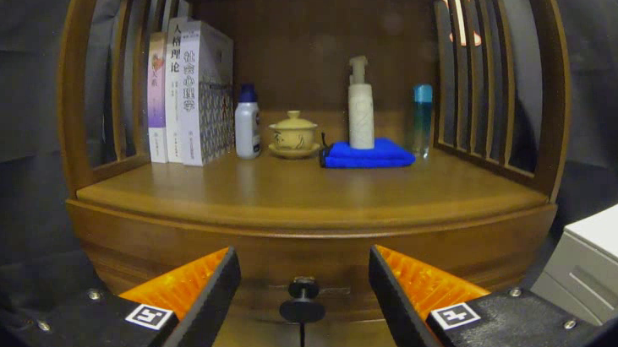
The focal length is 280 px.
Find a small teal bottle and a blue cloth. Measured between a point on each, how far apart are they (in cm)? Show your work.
Small teal bottle: at (421, 92), depth ≈ 44.6 cm
Blue cloth: at (387, 155), depth ≈ 39.6 cm
Offset in the image plane ≈ 14.4 cm
Depth offset = 44.6 - 39.6 = 5.0 cm
Straight-line distance = √(offset in the image plane² + depth offset²) = √(14.4² + 5.0²) = 15.2 cm
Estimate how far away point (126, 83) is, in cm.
34.5
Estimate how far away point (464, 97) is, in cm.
42.2
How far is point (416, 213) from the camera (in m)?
0.227
